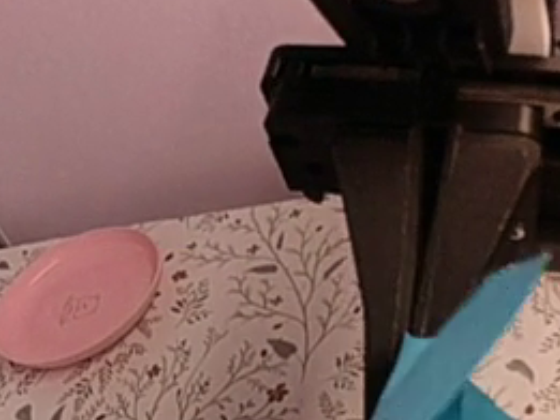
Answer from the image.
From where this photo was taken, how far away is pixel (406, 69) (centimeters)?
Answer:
approximately 17.8 centimeters
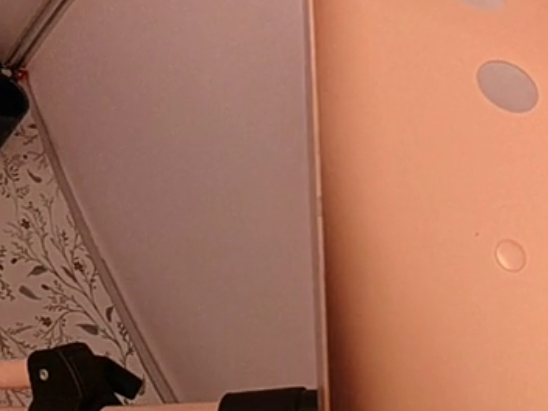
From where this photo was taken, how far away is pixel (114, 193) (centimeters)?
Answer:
approximately 73.9 centimeters
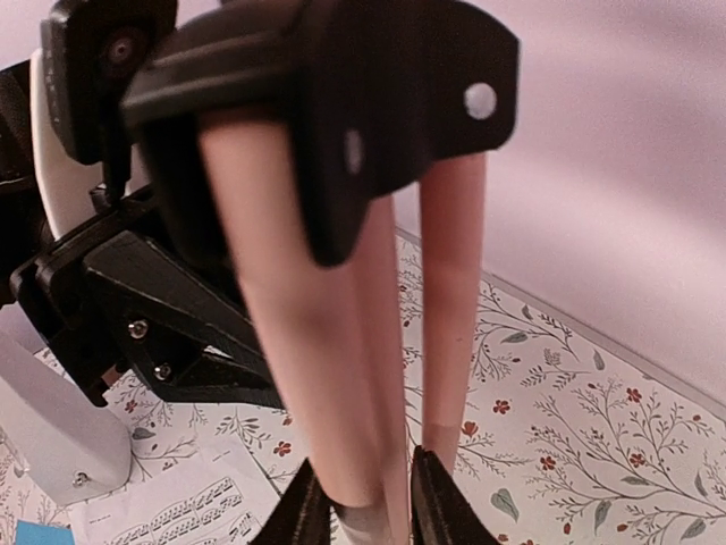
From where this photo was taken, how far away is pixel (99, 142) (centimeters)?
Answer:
approximately 8.9 centimeters
